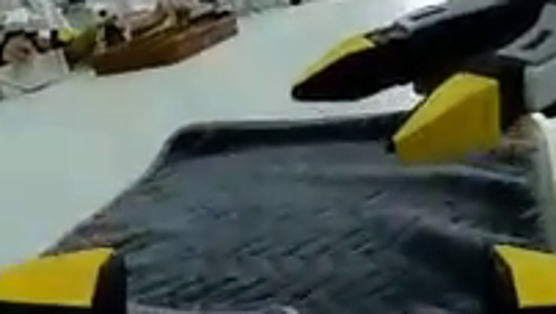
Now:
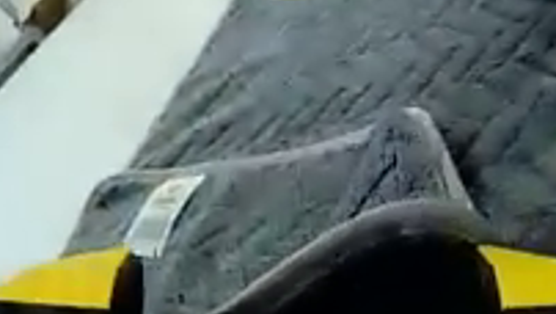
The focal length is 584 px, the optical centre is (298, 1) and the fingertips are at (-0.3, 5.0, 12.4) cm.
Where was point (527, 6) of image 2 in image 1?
[400, 261]
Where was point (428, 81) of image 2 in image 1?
[307, 293]
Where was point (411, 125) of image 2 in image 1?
out of view
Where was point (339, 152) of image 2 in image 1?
out of view
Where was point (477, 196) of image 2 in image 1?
out of view
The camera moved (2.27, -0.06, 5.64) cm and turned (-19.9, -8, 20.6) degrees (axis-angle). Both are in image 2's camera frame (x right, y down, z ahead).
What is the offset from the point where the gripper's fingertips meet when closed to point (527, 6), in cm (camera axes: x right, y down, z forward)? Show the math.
Match in image 1: (400, 261)
Lens distortion: too large to triangulate
Depth by eye ≈ 22.6 cm
Right of the camera ≈ 9.3 cm
Down from the camera ≈ 0.2 cm
Offset = (right, down, depth) - fingertips = (9.3, 0.2, 22.6) - (-0.3, 5.0, 12.4) = (9.6, -4.8, 10.2) cm
Between the fingers? no
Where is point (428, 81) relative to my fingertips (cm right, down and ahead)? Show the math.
Match in image 1: (307, 293)
Lens distortion: too large to triangulate
Depth by eye ≈ 23.2 cm
Right of the camera = (x - centre x) × depth / focal length = (428 - 298) × 23.2 / 584 = 5.2 cm
Down from the camera = (y - centre y) × depth / focal length = (81 - 1) × 23.2 / 584 = 3.2 cm
Offset = (right, down, depth) - fingertips = (5.2, 3.2, 23.2) - (-0.3, 5.0, 12.4) = (5.5, -1.8, 10.8) cm
Between the fingers? no
